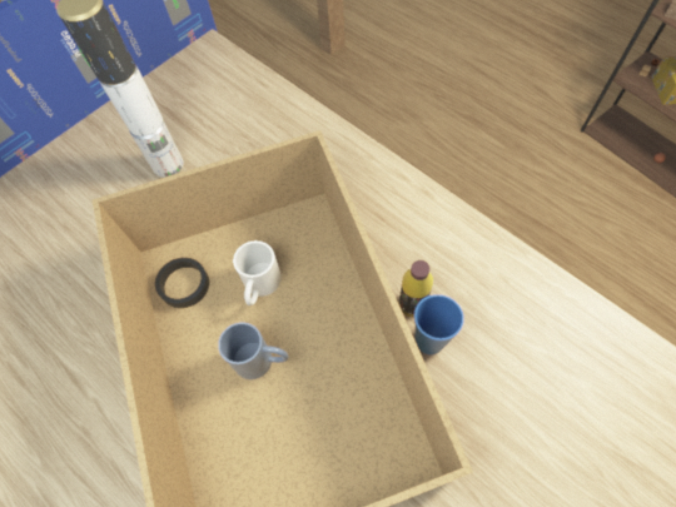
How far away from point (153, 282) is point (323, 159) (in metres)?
0.397

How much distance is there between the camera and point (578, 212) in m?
2.062

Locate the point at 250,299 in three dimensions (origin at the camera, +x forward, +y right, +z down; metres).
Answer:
(0.850, -0.152, 0.082)

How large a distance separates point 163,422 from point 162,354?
0.152m

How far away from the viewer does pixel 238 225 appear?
98.5 cm

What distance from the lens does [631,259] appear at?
1.941m

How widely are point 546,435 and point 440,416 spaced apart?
10.11 inches

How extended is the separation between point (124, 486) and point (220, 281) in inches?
15.07

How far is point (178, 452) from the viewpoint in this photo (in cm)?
74.7

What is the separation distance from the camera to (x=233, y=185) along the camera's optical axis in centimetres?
89.9

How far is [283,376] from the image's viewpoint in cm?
82.9

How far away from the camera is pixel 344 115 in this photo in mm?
2385

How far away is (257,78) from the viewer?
1.186 m

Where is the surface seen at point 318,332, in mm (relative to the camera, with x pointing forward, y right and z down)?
(865, -35, 142)

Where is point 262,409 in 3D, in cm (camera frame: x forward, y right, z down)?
(80.2, -12.8, 26.4)

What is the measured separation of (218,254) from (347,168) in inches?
12.72

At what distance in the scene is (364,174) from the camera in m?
1.035
